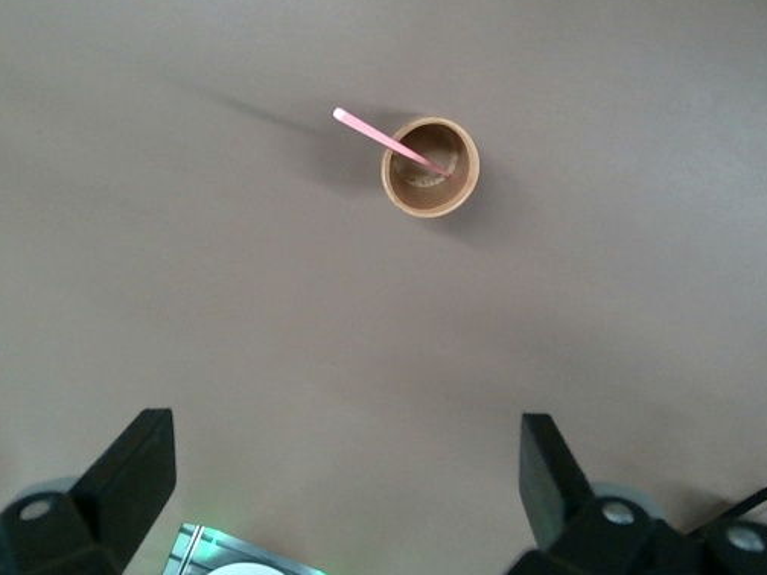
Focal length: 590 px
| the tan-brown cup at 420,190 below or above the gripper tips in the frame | above |
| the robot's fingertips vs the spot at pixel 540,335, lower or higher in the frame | lower |
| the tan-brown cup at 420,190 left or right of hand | right |
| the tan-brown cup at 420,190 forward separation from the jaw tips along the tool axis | 43 centimetres |
